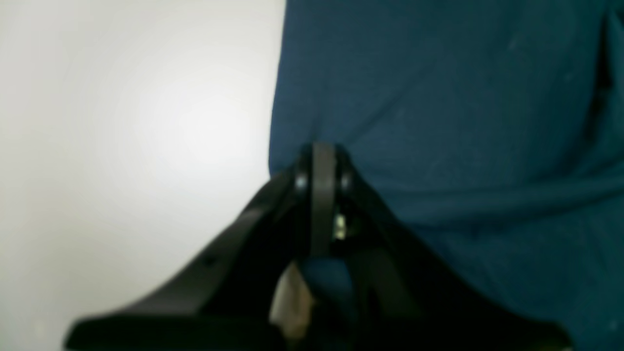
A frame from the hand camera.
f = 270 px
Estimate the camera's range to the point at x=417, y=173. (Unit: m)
Roughly 0.169 m
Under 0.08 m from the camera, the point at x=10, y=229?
No
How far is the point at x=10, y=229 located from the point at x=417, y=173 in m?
Roughly 0.254 m
